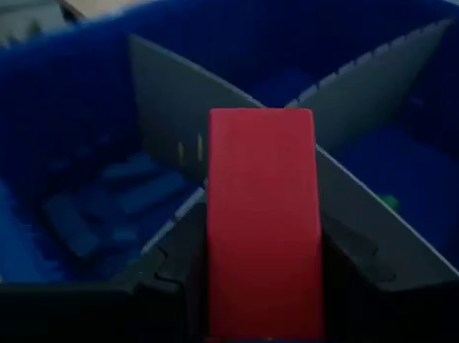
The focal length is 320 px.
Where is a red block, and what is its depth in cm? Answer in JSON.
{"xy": [266, 303], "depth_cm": 8.1}
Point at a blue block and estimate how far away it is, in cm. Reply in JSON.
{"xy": [70, 226], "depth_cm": 37.0}
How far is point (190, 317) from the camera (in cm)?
7.0
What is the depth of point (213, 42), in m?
0.45
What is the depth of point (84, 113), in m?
0.37
